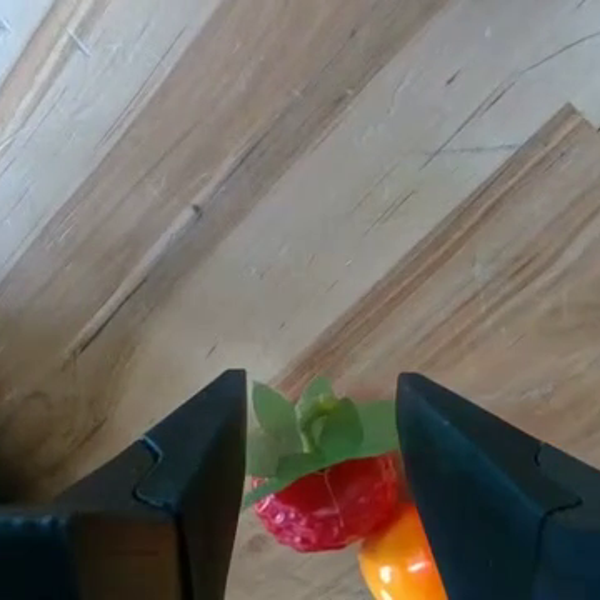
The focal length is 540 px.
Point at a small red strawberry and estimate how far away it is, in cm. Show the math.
Location: (314, 484)
Edges: (321, 380), (321, 549)
Size in pixels = 549 - 380 = 169 px
True size ≈ 3.8 cm
Distance = focal length × true size / size in pixels = 540 × 3.8 / 169 = 12.1 cm
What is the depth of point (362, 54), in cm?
11.3
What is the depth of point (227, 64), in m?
0.120
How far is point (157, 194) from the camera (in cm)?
12.9
